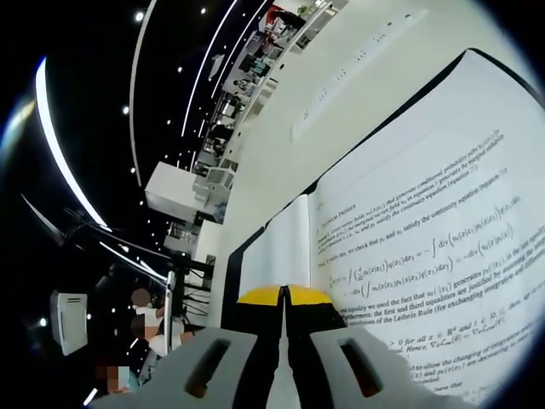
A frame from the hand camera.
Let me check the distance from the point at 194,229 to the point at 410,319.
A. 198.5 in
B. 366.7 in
A.
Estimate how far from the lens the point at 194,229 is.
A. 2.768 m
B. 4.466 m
B.
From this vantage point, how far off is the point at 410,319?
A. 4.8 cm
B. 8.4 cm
A.
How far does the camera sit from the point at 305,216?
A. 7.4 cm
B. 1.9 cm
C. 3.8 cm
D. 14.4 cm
D.
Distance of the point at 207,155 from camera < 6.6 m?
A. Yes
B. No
A.
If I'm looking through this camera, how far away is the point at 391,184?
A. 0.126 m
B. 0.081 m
B.
